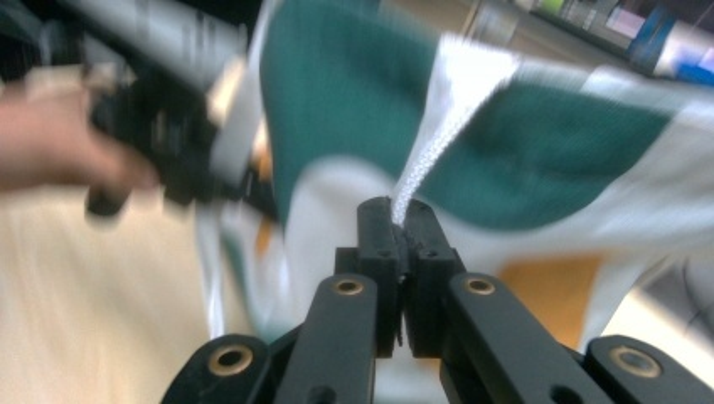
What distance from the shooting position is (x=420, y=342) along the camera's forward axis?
0.277 feet

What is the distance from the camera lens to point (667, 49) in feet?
3.61

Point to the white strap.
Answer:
[438, 127]

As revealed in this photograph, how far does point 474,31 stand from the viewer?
1.65 meters

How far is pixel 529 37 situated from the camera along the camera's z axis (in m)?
1.50

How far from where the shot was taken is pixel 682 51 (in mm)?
1132
